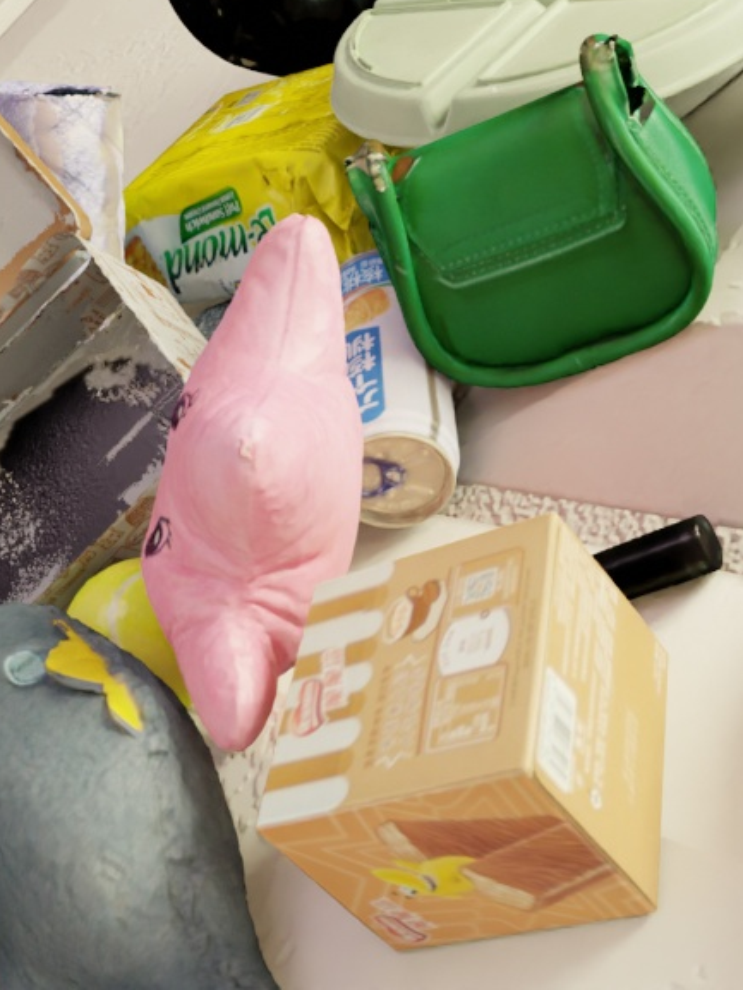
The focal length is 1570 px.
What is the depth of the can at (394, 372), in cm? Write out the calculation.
Opposite edges: (374, 250), (402, 528)
True span ~ 11.9 cm
Span in pixels = sqrt((402 - 374)**2 + (528 - 250)**2) = 279 px
Distance from the camera = focal length * true span / span in pixels = 1570 * 11.9 / 279 = 67.0 cm
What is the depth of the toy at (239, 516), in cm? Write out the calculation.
Opposite edges: (323, 225), (208, 740)
True span ~ 18.7 cm
Span in pixels = sqrt((323 - 208)**2 + (740 - 225)**2) = 528 px
Distance from the camera = focal length * true span / span in pixels = 1570 * 18.7 / 528 = 55.6 cm
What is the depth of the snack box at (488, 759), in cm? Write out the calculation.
Opposite edges: (471, 535), (471, 941)
True span ~ 12.5 cm
Span in pixels = 941 - 535 = 406 px
Distance from the camera = focal length * true span / span in pixels = 1570 * 12.5 / 406 = 48.3 cm
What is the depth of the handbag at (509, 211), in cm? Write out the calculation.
Opposite edges: (398, 302), (702, 152)
True span ~ 13.5 cm
Span in pixels = sqrt((702 - 398)**2 + (302 - 152)**2) = 339 px
Distance from the camera = focal length * true span / span in pixels = 1570 * 13.5 / 339 = 62.5 cm
